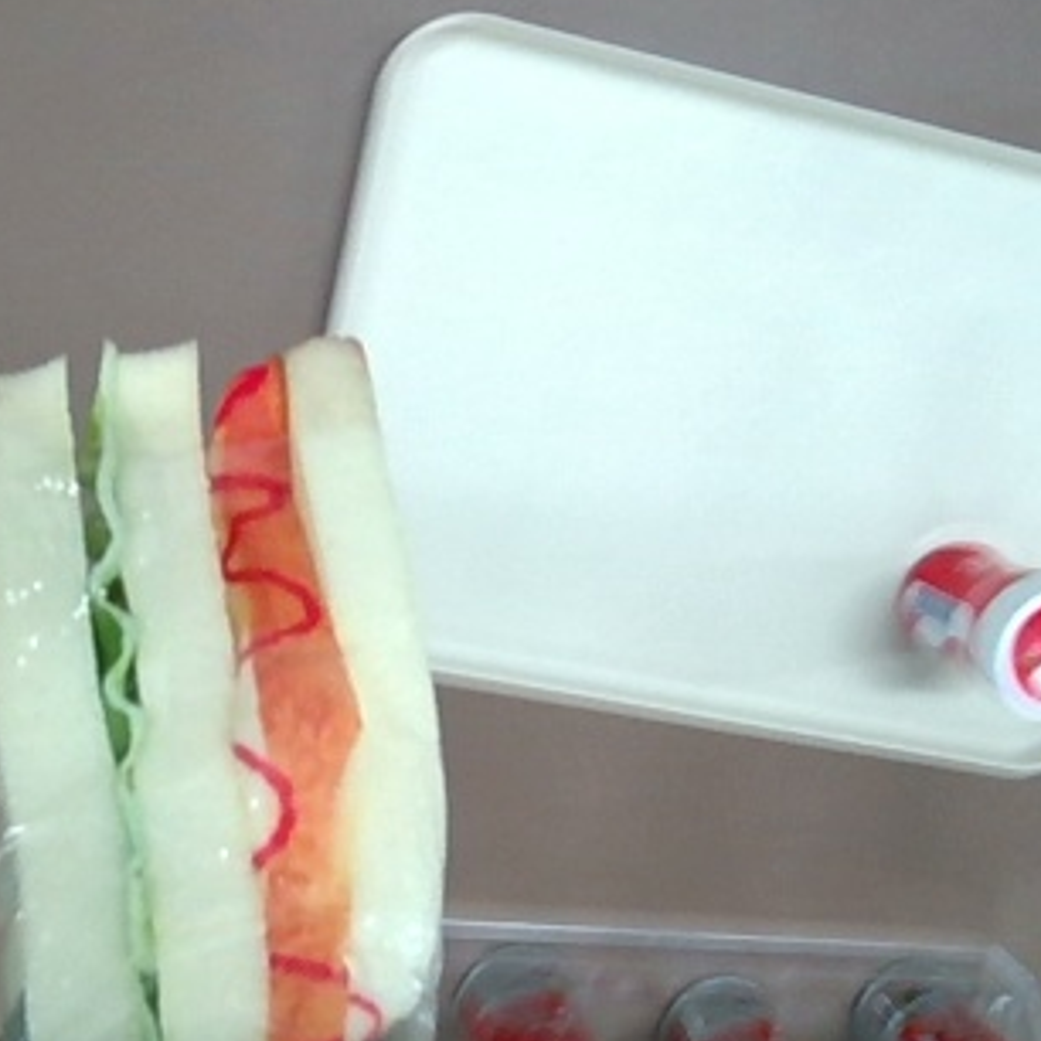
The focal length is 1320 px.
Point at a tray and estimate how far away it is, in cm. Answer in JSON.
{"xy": [729, 355], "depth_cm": 55.1}
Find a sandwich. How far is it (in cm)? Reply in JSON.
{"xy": [202, 828], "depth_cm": 12.0}
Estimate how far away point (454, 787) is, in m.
0.58
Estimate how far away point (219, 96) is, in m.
0.51
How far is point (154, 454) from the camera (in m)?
0.14
